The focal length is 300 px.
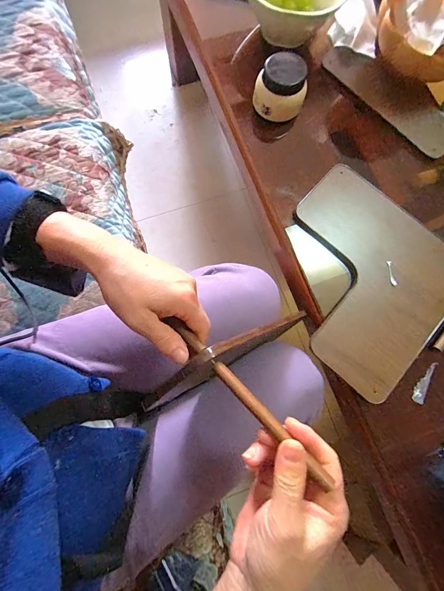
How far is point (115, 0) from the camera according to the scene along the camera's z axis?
3.497ft

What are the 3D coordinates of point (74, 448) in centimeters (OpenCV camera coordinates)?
(-14.5, 14.9, 30.3)

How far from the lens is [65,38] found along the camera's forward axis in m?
0.653

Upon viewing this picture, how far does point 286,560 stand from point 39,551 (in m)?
0.173

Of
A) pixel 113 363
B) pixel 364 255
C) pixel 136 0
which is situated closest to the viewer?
pixel 113 363

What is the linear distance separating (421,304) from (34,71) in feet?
2.731

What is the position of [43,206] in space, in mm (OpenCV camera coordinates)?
(-154, -78, 253)

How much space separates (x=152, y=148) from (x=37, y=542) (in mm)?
1014

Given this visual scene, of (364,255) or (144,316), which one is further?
(364,255)

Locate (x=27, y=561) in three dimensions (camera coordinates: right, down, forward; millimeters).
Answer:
(-131, 178, 212)

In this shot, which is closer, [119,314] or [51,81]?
[119,314]

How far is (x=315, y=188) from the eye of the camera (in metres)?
0.462

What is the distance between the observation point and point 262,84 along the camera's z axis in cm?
45.1

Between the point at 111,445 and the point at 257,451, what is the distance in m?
0.177

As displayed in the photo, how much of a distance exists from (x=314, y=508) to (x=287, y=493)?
29 millimetres

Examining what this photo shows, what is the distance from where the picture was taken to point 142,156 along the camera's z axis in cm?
97.0

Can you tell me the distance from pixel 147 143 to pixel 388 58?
2.406ft

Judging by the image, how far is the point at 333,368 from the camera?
425 millimetres

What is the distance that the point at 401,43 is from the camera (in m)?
0.467

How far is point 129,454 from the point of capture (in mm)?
355

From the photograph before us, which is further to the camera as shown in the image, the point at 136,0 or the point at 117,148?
the point at 136,0

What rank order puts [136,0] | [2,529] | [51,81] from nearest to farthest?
[2,529], [51,81], [136,0]

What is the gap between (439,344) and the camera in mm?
430
